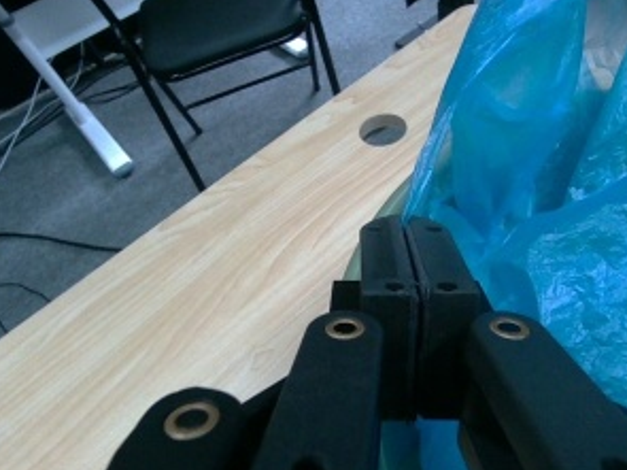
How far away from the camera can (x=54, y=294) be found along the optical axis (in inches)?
50.82

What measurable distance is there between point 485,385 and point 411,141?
0.42m

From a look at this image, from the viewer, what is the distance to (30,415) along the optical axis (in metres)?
0.38

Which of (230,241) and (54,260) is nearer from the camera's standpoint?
(230,241)

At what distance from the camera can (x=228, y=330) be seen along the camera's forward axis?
14.95 inches

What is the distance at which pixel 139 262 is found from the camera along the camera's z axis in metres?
0.45

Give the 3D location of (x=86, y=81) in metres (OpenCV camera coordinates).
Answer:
(-0.889, -0.602, 1.907)

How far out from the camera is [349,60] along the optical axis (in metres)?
1.63

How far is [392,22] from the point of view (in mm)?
1720

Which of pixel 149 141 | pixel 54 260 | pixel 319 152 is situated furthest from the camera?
pixel 149 141

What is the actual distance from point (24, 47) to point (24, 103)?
0.46m

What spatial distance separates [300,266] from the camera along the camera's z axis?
401 millimetres

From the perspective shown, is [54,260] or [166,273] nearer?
[166,273]

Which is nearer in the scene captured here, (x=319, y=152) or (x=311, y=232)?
(x=311, y=232)

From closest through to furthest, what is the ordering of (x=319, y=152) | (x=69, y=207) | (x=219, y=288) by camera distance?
(x=219, y=288) < (x=319, y=152) < (x=69, y=207)

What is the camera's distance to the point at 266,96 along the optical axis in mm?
1609

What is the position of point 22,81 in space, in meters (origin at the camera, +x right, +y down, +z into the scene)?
(-1.092, -0.577, 1.848)

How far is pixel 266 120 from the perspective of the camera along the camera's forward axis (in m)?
1.53

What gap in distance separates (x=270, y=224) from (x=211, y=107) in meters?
1.32

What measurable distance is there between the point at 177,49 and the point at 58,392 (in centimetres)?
84.0

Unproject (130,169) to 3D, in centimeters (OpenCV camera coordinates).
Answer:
(-58.1, -21.1, 153.9)

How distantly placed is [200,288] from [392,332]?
352mm

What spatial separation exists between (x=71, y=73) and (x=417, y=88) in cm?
179.8
